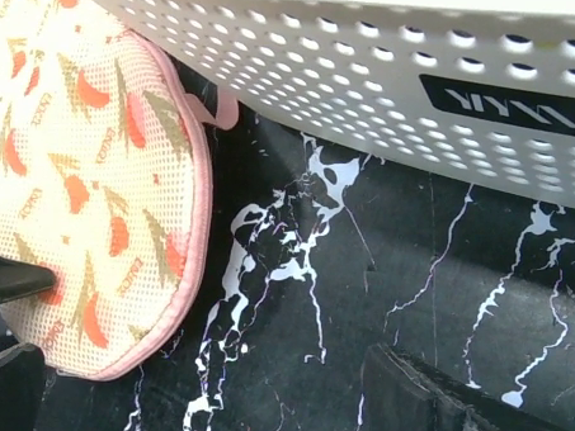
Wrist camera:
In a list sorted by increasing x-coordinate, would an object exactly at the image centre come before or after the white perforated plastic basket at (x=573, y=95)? before
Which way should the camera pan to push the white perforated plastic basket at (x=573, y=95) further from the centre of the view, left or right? left
